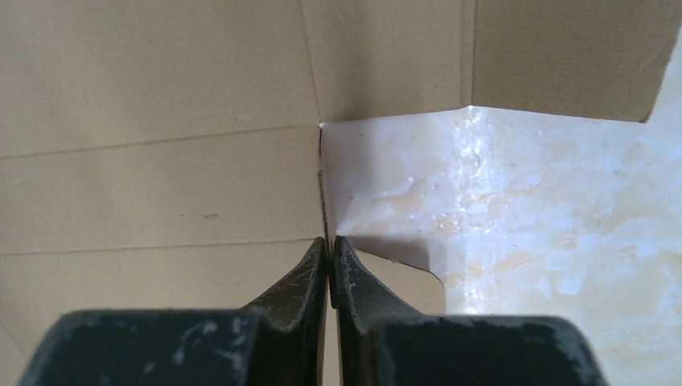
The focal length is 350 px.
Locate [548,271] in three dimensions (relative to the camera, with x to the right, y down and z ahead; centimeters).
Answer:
(10.8, 3.9, 17.9)

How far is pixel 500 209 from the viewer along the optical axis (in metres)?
0.17

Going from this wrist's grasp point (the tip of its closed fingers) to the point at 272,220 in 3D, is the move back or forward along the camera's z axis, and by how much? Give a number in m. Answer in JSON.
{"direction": "forward", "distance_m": 0.034}

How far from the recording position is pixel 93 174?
0.18m

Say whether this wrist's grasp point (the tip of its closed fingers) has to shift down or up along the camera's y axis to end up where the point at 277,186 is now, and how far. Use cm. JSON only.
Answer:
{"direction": "up", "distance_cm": 2.5}

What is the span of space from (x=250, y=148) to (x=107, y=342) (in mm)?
142

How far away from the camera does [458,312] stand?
7.76 inches

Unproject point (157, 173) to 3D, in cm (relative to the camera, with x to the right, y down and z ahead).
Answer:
(-9.5, -1.1, 17.8)

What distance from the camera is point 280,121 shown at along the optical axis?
0.524 feet

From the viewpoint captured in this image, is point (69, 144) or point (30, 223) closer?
point (69, 144)

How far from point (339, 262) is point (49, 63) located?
6.49 inches

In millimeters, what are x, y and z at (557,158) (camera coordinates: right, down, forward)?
(96, -17, 153)

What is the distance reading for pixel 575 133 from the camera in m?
0.15

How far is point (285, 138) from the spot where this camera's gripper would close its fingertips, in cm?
5.4

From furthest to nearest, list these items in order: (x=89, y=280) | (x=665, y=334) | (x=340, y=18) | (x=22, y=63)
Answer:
(x=89, y=280) → (x=665, y=334) → (x=22, y=63) → (x=340, y=18)

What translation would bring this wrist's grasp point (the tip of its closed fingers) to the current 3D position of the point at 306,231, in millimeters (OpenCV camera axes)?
(-15, -1, 35)

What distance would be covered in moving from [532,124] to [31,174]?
0.834ft

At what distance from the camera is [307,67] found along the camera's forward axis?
5.83 inches

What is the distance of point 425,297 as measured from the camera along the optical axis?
194 mm

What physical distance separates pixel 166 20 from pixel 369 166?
108 mm

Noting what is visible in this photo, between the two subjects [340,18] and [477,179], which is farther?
[477,179]

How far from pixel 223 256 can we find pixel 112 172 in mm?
72

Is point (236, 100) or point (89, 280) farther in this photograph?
point (89, 280)

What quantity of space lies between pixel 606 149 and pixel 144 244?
23.9 cm

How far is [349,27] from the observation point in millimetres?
139

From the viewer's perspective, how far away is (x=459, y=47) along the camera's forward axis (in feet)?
0.45

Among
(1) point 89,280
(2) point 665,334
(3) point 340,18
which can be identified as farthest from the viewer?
(1) point 89,280
